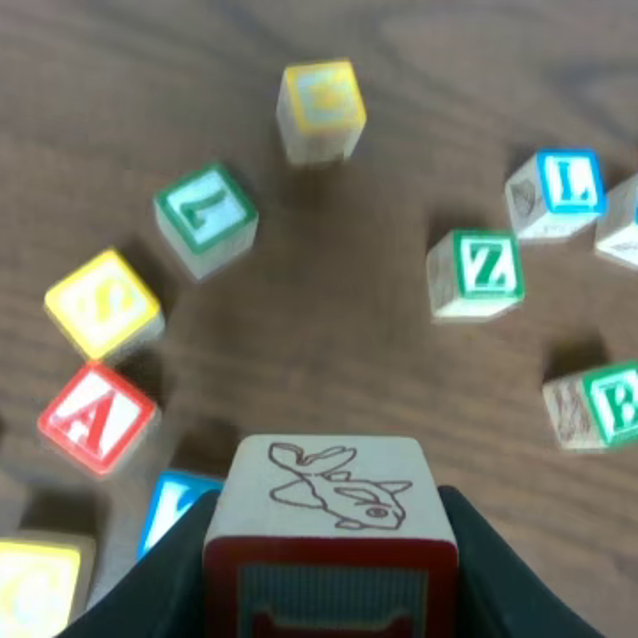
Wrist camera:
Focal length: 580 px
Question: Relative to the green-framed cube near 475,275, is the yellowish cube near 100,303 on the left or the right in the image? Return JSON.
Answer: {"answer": "left"}

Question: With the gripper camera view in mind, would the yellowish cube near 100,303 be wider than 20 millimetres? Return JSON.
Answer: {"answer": true}

